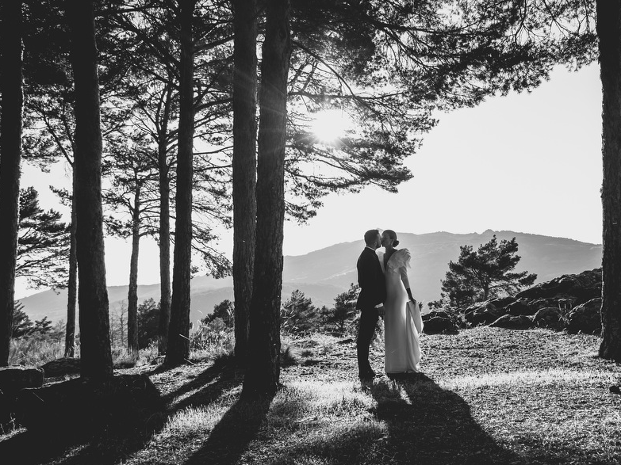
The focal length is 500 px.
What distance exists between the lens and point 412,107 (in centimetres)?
953

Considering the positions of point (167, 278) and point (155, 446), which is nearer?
point (155, 446)

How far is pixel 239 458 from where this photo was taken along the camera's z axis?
3.83m

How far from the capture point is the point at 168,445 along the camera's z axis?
4.36 metres

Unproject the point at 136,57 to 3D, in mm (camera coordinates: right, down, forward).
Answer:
(-3572, -3707, 11998)

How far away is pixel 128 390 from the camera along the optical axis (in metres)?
5.90

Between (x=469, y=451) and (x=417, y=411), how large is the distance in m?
1.42

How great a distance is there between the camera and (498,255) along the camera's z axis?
1196 inches

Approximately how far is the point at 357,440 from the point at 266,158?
395 centimetres

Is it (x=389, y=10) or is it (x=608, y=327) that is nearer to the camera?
(x=608, y=327)

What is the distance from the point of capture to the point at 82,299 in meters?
7.72

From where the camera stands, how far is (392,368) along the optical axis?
7129 millimetres

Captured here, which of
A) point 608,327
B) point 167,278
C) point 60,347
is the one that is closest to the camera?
point 608,327

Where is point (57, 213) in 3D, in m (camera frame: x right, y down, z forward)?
(-11.86, -0.75, 27.15)

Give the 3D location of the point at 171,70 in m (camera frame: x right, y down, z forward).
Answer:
(-2.98, -3.61, 12.48)

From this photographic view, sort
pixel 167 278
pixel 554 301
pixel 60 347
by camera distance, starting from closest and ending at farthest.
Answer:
pixel 554 301 < pixel 167 278 < pixel 60 347

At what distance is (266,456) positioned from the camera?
12.5 ft

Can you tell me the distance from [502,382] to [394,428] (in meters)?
2.41

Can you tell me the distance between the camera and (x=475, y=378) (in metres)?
6.60

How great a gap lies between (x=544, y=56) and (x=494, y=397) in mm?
6594

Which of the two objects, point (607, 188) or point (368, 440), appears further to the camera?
point (607, 188)

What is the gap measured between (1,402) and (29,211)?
22.8 metres

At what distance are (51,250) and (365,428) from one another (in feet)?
87.5
